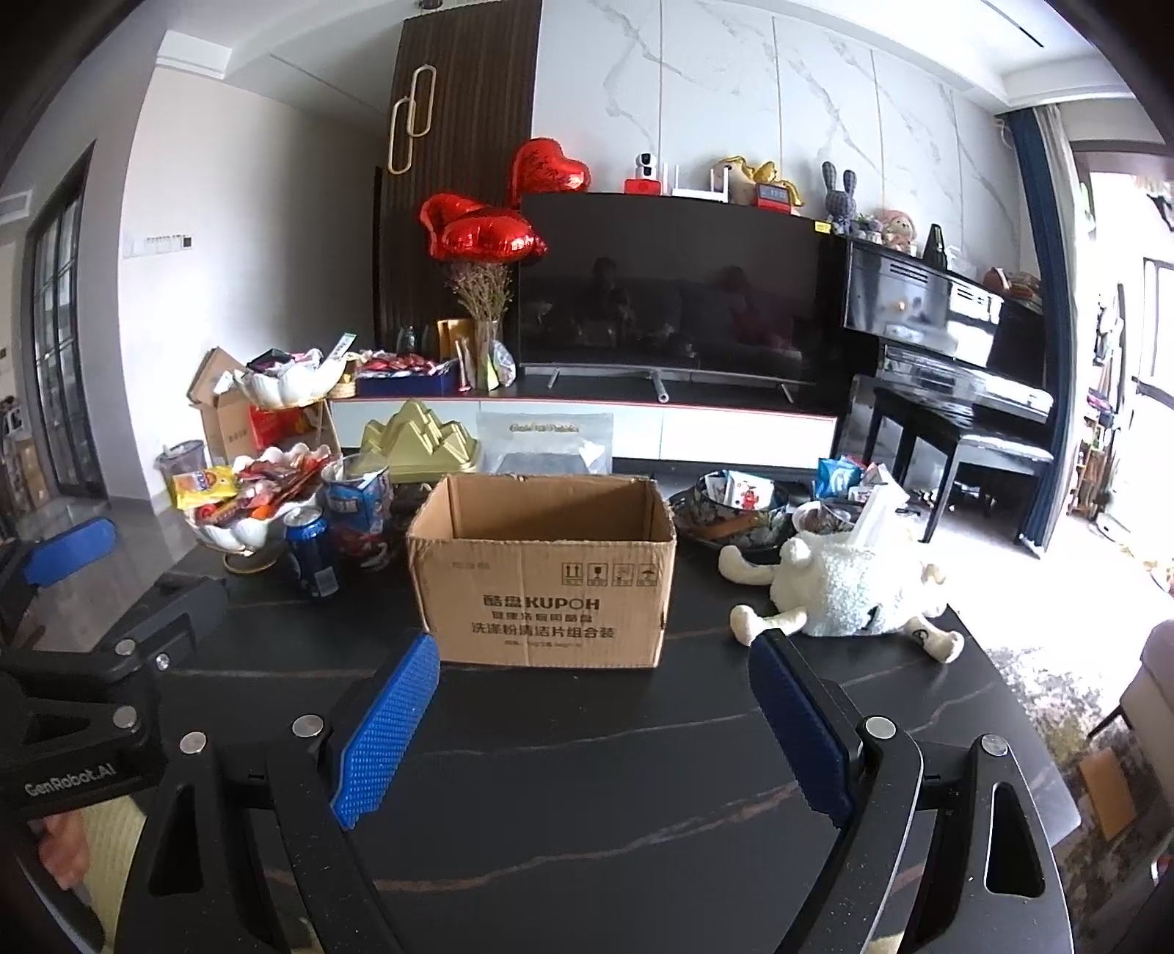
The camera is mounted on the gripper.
If an object sitting exactly at the photo's centre swapped places with the white shell bowl at 234,533, which way would the white shell bowl at 234,533 move, left or right?
=> right
Would the white shell bowl at 234,533 be right of centre in a horizontally flipped copy of this image?
=> yes
To keep the white plush sheep in the shot while discarding one half, right or left, which half goes?
=> left
